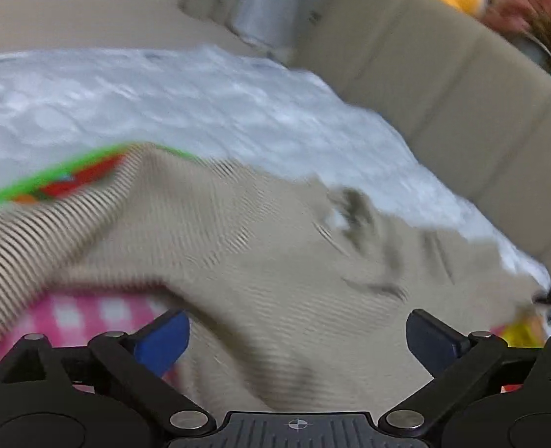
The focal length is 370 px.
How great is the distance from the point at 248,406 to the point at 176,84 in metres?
0.425

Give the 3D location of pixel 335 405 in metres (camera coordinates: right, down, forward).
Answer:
(0.028, 0.089, 0.162)

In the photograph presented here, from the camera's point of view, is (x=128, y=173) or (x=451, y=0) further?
(x=451, y=0)

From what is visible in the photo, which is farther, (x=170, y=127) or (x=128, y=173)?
(x=170, y=127)

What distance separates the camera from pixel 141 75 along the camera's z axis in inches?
17.01

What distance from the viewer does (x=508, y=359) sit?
7.6 cm

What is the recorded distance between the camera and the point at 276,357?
179 mm

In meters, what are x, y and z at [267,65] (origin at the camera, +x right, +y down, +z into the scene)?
(-0.020, -0.347, 0.751)

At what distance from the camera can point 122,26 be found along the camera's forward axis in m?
0.925

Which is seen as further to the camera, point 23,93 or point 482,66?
point 482,66

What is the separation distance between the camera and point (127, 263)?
0.207m

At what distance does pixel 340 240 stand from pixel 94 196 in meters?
0.180

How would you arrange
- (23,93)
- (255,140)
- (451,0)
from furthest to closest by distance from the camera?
(451,0)
(255,140)
(23,93)

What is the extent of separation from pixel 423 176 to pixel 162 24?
99.1 centimetres

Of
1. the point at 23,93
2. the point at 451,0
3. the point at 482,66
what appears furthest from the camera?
the point at 451,0

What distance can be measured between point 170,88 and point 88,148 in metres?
0.190

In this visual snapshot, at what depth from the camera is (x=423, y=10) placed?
2.127ft

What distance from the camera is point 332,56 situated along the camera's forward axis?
0.791m

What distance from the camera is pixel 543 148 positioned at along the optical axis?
572 mm

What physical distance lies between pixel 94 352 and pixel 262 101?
49.9 cm

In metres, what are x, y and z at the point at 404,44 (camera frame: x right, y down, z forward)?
(0.274, -0.389, 0.691)

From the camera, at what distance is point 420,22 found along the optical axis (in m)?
0.659

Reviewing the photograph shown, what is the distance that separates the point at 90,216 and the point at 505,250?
673mm
